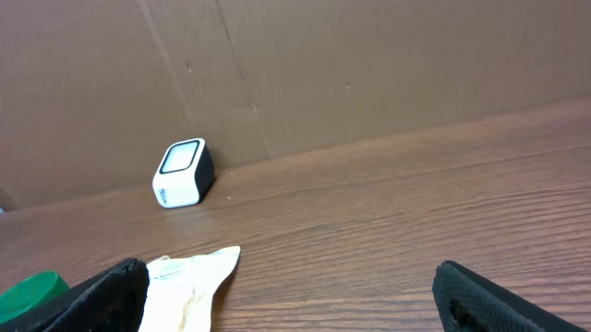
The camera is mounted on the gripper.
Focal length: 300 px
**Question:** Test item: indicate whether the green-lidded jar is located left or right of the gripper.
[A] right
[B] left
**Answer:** B

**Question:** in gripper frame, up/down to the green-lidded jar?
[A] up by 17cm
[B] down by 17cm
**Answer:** B

